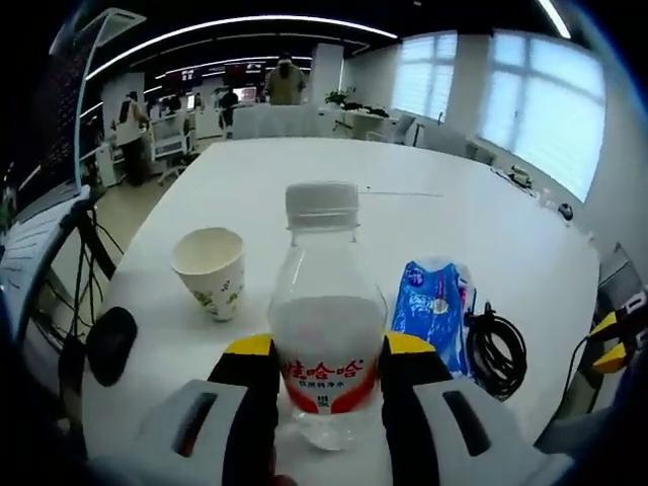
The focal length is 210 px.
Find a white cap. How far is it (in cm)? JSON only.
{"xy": [316, 205], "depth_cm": 7.1}
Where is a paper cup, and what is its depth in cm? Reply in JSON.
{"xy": [208, 257], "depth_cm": 19.2}
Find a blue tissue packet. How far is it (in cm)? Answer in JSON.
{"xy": [430, 303], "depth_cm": 20.0}
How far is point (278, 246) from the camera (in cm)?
30.0
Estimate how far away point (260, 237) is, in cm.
31.1
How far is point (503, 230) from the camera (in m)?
0.429
